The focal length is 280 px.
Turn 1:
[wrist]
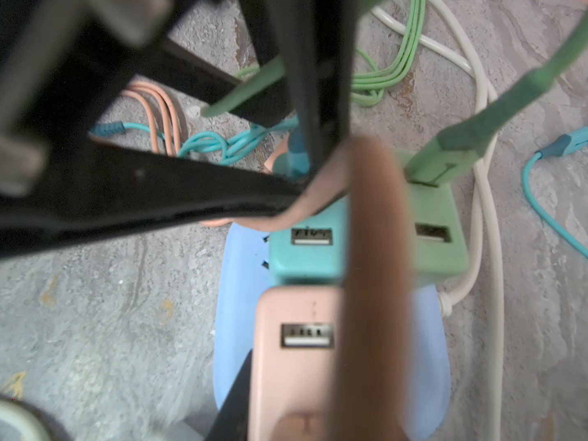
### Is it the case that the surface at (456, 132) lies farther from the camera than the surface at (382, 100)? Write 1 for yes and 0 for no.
0

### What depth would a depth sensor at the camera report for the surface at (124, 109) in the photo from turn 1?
roughly 0.186 meters

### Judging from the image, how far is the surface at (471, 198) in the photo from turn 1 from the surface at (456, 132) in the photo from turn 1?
roughly 0.130 meters

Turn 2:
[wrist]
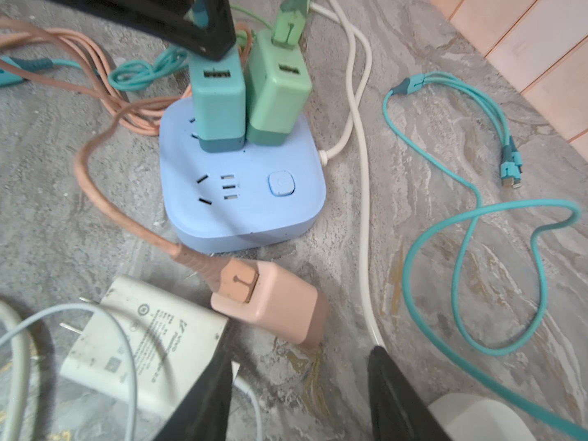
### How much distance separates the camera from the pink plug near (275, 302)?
roughly 0.124 meters

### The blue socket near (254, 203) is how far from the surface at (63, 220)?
roughly 0.114 meters

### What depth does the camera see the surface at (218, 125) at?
roughly 0.145 meters

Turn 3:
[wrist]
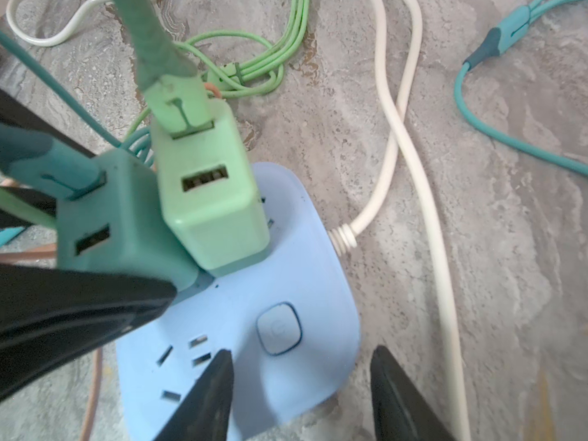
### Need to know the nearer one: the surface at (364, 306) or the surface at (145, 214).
the surface at (145, 214)

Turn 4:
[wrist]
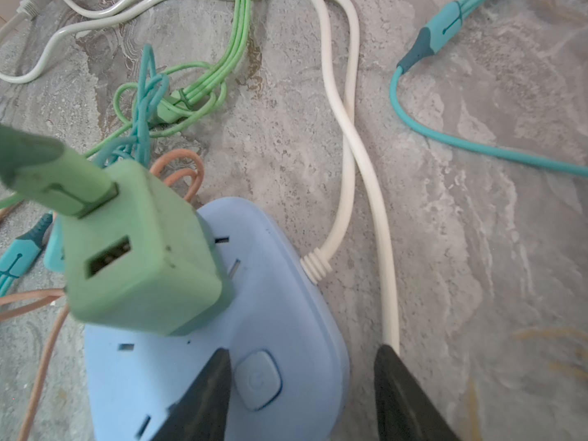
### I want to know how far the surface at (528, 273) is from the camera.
roughly 0.110 meters

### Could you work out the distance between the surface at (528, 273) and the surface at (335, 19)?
roughly 0.173 meters

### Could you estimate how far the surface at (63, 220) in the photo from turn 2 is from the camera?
roughly 0.166 meters

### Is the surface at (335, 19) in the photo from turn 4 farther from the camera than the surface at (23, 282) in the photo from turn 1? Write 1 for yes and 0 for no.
1

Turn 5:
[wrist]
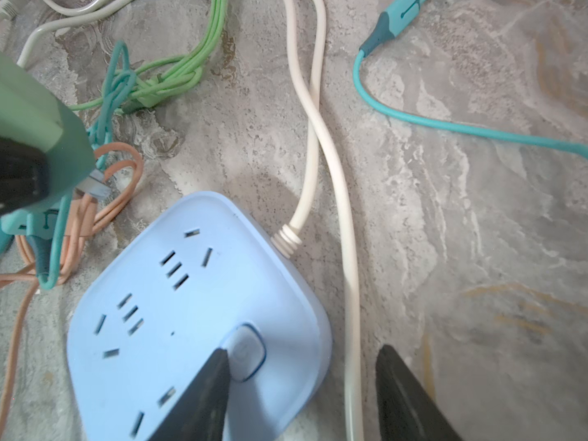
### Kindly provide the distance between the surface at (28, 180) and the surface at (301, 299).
roughly 0.088 meters

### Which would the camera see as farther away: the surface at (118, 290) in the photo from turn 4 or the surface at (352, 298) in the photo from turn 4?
the surface at (352, 298) in the photo from turn 4

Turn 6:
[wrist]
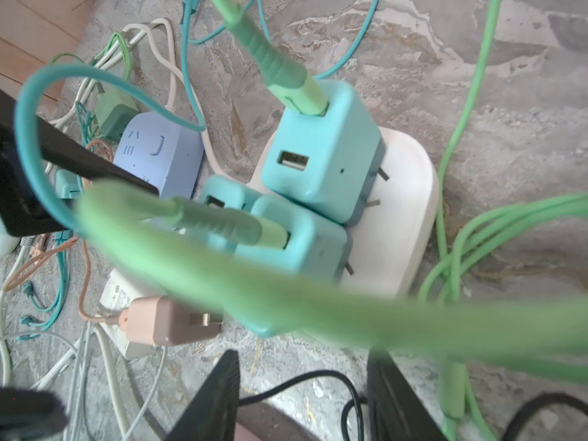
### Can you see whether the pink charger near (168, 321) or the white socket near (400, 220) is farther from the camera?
the pink charger

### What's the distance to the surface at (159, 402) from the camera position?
roughly 0.213 meters

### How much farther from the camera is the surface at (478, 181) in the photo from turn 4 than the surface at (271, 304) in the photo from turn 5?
0.021 meters

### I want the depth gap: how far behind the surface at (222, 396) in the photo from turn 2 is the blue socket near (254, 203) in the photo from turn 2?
roughly 0.083 meters

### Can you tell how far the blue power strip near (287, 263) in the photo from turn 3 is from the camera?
roughly 0.110 meters

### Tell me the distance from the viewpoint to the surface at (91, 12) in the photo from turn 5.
roughly 0.262 meters

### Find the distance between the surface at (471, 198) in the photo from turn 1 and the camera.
roughly 0.178 meters

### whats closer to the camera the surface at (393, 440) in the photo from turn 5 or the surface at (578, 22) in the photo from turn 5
the surface at (393, 440) in the photo from turn 5

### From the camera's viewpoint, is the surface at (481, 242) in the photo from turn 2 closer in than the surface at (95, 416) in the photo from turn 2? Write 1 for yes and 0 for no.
0

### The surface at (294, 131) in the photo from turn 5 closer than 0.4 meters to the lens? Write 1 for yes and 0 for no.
1

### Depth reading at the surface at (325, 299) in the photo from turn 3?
roughly 0.103 meters

